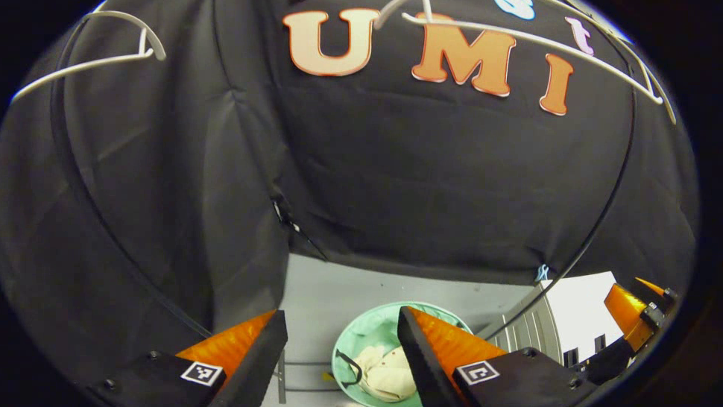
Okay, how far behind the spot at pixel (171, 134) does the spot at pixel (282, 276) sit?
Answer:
685 millimetres
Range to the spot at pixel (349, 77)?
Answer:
719 millimetres
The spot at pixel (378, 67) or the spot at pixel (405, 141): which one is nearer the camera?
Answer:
the spot at pixel (378, 67)
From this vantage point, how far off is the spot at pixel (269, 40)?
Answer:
639 millimetres
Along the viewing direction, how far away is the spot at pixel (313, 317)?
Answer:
1092 millimetres
